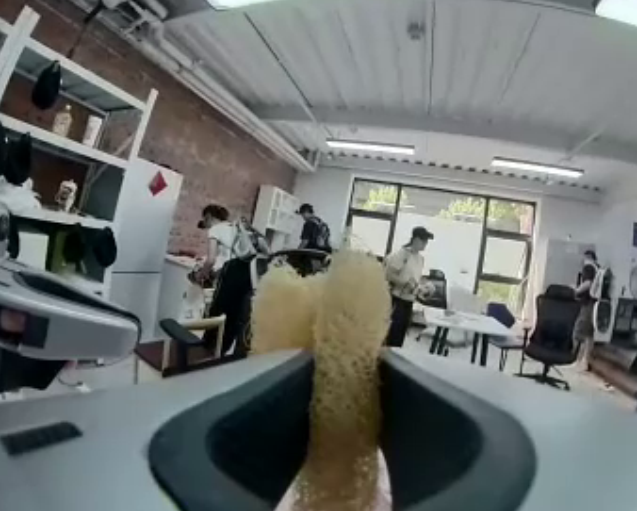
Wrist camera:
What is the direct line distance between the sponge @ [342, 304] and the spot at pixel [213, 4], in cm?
209.3 cm
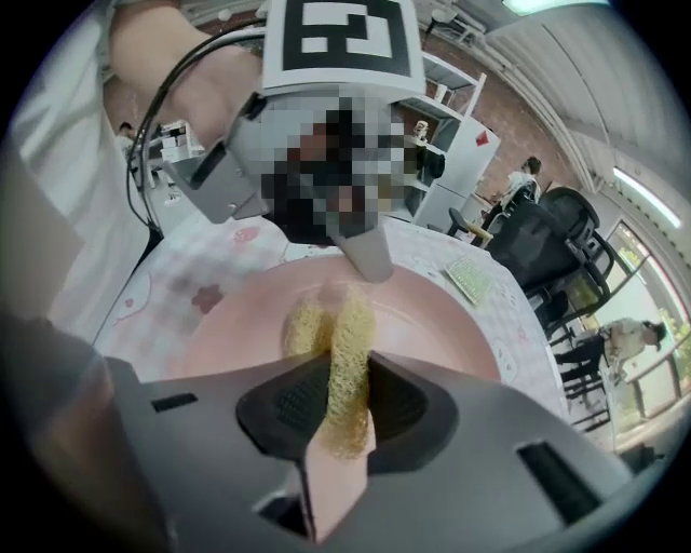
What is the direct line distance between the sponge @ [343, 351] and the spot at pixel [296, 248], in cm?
15.9 cm
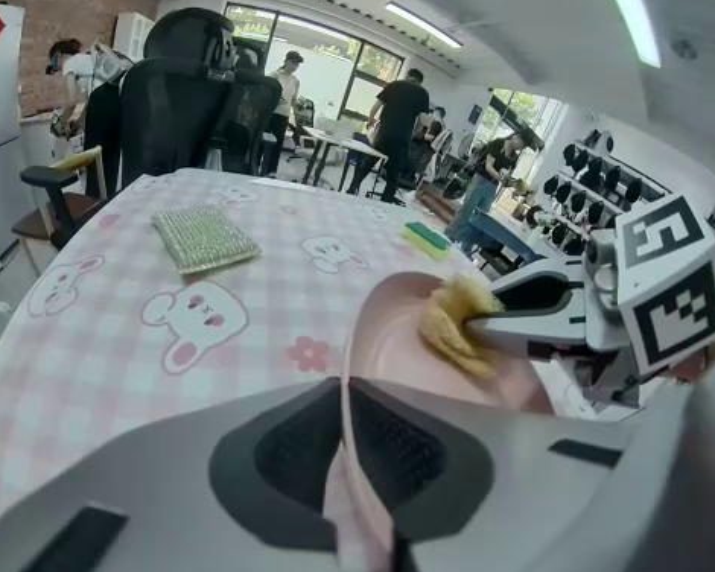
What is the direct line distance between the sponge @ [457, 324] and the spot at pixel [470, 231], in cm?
208.3 cm
